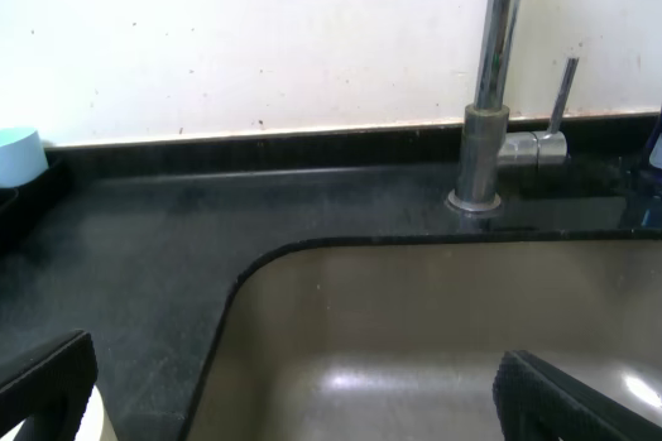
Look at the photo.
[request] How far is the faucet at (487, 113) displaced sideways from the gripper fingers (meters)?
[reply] Right: 0.14 m.
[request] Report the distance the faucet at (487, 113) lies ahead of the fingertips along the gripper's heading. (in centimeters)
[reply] 28 cm.
